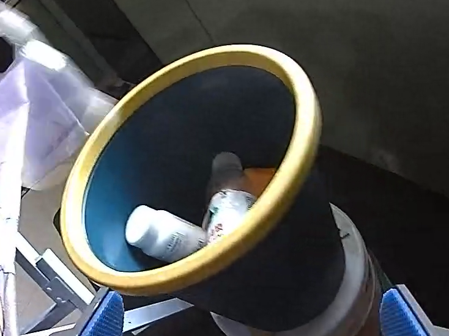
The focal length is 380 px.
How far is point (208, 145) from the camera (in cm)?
40.9
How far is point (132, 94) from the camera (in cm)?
35.4
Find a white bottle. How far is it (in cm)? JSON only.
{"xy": [160, 233], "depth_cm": 34.2}
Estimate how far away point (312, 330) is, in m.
0.414
